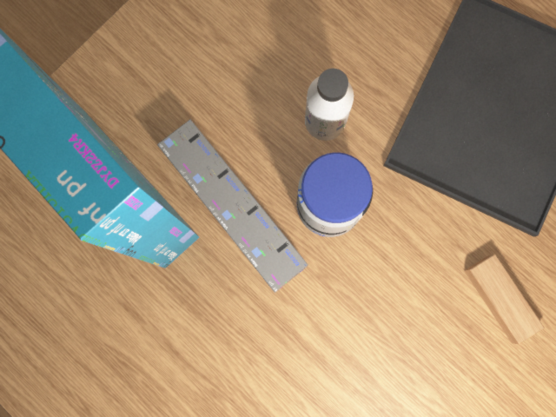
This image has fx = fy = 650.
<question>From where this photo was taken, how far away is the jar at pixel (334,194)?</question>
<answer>around 24.6 in</answer>
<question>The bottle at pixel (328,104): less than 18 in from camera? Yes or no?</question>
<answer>no</answer>
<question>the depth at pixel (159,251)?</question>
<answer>around 25.1 in</answer>
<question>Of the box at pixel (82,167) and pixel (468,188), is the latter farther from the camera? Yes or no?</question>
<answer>yes</answer>
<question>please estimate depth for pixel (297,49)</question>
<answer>around 30.3 in</answer>
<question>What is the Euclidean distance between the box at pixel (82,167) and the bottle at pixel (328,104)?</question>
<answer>around 11.4 in</answer>
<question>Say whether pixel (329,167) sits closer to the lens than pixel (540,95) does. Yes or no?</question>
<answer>yes</answer>
